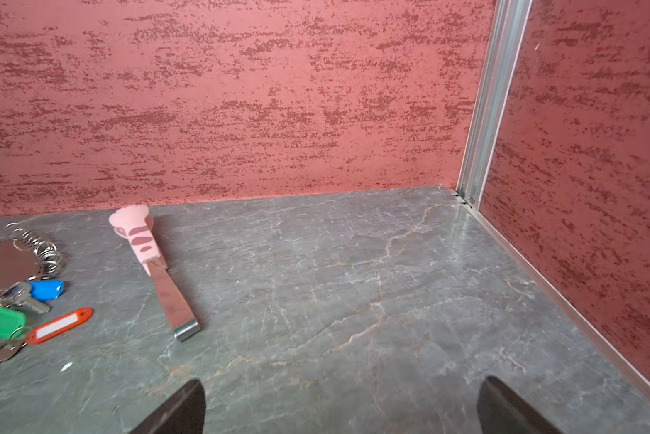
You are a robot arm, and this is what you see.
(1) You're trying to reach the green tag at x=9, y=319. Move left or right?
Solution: left
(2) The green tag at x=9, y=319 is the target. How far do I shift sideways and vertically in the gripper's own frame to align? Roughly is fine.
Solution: left: 30 cm; down: 10 cm
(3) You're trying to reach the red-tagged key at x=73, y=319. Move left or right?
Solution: left
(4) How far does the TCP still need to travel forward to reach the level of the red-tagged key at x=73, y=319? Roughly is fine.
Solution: 15 cm
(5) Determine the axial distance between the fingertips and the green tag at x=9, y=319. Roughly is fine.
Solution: 14 cm
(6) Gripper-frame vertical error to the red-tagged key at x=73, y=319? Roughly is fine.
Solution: down: 10 cm
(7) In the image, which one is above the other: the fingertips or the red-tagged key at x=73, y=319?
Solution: the red-tagged key at x=73, y=319
